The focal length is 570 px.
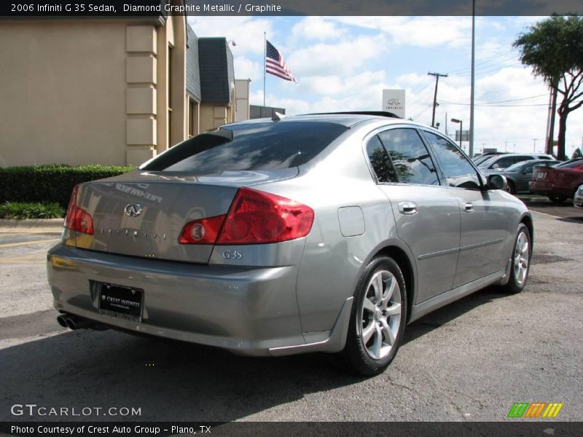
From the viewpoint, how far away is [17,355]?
3855mm

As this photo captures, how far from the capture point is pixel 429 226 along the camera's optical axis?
395 cm

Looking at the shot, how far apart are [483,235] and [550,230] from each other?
717cm

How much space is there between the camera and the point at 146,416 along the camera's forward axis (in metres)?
2.95

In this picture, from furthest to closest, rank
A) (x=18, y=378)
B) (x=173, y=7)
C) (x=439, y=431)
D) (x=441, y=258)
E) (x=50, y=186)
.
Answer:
(x=173, y=7)
(x=50, y=186)
(x=441, y=258)
(x=18, y=378)
(x=439, y=431)

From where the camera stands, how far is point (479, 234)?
15.4 feet

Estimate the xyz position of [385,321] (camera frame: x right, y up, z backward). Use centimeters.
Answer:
(60, -65, -358)

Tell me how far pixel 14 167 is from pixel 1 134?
1.70 m

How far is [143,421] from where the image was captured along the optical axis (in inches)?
114

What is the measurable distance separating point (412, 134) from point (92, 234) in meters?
2.46

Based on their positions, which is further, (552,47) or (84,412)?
(552,47)

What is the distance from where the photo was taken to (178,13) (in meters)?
15.5

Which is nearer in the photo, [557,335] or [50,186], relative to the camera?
[557,335]

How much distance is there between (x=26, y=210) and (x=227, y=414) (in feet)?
31.1

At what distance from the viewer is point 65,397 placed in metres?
3.18

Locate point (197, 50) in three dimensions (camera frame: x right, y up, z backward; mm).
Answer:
(-3554, 6374, -21516)

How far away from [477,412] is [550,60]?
111 ft

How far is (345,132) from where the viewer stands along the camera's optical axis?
12.3ft

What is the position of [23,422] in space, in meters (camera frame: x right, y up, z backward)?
(-1.36, -1.04, -2.88)

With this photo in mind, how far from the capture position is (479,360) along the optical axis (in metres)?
3.84

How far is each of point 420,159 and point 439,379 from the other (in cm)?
165

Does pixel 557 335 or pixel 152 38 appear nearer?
pixel 557 335

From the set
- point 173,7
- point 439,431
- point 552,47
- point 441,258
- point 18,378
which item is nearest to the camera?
point 439,431
